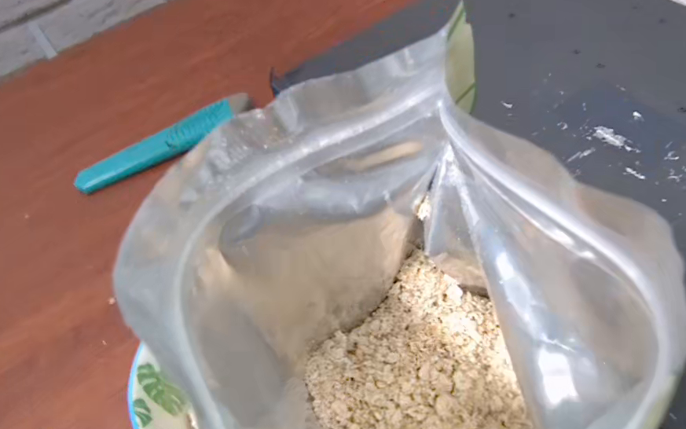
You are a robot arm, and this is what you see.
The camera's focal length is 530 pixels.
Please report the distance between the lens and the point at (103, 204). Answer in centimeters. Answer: approximately 46.7 cm
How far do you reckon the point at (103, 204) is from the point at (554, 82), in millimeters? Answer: approximately 371 mm
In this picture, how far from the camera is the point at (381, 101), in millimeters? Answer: approximately 146 mm
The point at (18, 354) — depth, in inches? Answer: approximately 15.0 in
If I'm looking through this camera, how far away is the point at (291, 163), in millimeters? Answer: approximately 139 mm
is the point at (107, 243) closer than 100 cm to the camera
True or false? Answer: true
